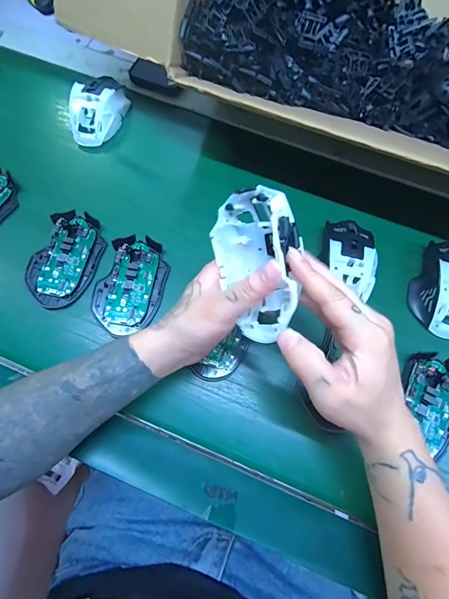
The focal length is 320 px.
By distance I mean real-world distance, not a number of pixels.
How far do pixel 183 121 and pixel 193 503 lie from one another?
501mm

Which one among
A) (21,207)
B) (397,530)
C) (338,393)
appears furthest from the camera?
(21,207)

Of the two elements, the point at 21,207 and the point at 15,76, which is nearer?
the point at 21,207

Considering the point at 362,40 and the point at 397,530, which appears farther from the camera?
the point at 362,40

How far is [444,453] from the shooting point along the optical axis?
0.32m

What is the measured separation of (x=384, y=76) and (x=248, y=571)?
613mm

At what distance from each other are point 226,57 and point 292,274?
9.96 inches

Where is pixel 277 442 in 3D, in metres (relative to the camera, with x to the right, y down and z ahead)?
(0.054, 0.144, 0.327)

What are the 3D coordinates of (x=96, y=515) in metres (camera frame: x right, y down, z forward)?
(-0.168, 0.283, 0.425)

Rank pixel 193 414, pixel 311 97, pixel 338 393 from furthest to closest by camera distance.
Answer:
pixel 311 97, pixel 193 414, pixel 338 393

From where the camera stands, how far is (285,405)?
33.5 cm

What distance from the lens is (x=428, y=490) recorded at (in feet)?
0.76

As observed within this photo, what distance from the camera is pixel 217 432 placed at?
12.97 inches

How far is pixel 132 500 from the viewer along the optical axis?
430mm

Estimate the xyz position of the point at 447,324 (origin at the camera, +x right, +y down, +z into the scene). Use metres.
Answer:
(0.246, 0.028, 0.358)

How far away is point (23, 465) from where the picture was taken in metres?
0.27

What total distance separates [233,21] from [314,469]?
1.482 ft

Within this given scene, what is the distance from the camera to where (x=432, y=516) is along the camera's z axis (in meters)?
0.23

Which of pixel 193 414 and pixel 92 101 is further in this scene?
pixel 92 101

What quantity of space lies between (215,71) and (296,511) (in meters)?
0.45

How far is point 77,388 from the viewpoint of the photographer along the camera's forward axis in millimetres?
266

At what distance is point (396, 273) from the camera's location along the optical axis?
1.289 feet
